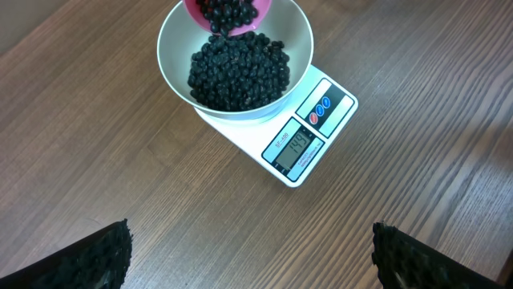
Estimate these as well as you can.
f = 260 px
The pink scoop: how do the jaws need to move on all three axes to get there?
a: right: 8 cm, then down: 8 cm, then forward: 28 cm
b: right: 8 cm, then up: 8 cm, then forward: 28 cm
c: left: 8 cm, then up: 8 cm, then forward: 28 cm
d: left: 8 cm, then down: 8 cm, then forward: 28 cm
c
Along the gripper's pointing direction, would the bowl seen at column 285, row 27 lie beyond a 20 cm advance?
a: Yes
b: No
a
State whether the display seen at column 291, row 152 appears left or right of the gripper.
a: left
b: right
b
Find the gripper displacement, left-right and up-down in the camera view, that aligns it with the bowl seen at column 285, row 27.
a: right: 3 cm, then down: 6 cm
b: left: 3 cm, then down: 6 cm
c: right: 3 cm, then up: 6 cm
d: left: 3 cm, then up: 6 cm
c
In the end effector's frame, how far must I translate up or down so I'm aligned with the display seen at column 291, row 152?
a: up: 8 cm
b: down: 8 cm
b
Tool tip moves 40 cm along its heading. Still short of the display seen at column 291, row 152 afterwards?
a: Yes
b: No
b
